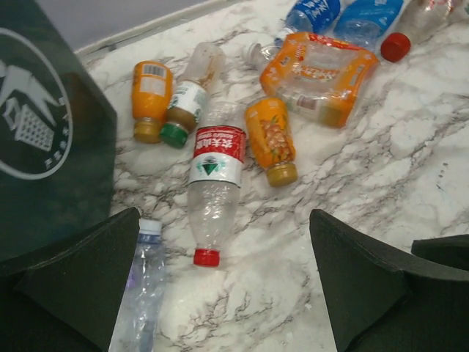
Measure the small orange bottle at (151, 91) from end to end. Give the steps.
Actual size: about 12.3 cm
Edge pixels: (147, 142), (154, 61)
Size in pixels = sqrt((154 - 147)^2 + (142 - 61)^2) = 81 px
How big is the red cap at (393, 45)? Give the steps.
Actual size: about 3.8 cm
Edge pixels: (386, 38), (404, 56)
Size in pixels = sqrt((404 - 386)^2 + (56 - 38)^2) = 25 px
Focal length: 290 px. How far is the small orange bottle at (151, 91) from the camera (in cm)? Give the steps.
Distance from the camera = focal length * actual size / size in pixels = 290 * 12.3 / 81 = 44.0 cm
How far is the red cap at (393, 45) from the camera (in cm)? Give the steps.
Distance from the camera = focal length * actual size / size in pixels = 290 * 3.8 / 25 = 44.1 cm
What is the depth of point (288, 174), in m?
0.370
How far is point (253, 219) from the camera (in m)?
0.392
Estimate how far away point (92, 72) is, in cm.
52.5
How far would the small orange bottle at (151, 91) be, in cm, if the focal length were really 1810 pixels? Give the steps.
Distance from the camera = focal length * actual size / size in pixels = 1810 * 12.3 / 81 = 274.9 cm
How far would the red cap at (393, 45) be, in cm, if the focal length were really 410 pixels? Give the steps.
Distance from the camera = focal length * actual size / size in pixels = 410 * 3.8 / 25 = 62.3 cm
